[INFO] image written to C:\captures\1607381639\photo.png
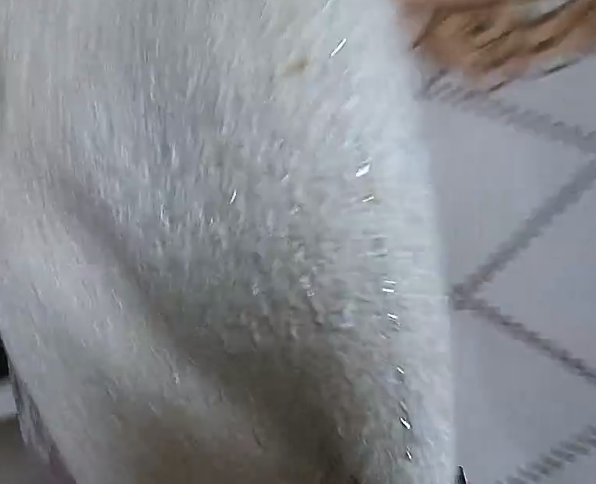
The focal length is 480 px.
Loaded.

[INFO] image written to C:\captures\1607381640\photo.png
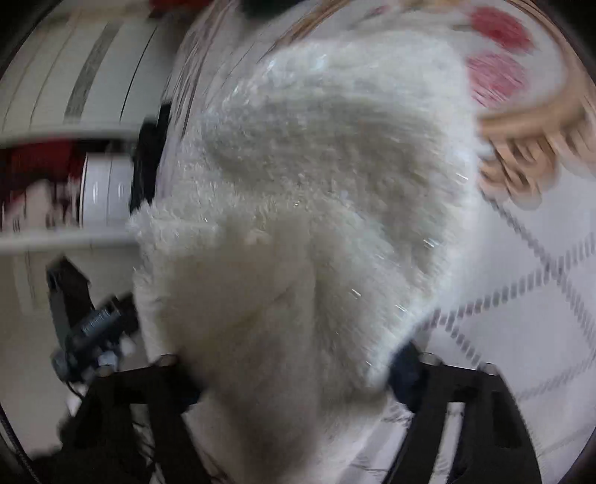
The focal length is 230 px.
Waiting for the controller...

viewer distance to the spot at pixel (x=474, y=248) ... 4.3 in
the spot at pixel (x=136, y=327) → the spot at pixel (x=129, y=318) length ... 0.6 in
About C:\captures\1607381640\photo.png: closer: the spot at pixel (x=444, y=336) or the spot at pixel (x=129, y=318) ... The spot at pixel (x=444, y=336)
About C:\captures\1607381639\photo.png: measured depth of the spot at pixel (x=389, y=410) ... 3.5 in
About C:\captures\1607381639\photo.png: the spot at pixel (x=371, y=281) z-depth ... 3.7 in
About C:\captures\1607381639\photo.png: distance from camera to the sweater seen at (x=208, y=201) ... 4.2 in
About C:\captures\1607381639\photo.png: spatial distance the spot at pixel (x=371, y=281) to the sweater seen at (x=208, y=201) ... 1.6 in
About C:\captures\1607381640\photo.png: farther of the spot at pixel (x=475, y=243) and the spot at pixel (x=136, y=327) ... The spot at pixel (x=136, y=327)
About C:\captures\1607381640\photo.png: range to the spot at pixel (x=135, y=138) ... 45.1 in
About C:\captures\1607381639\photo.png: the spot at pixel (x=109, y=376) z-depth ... 5.3 in
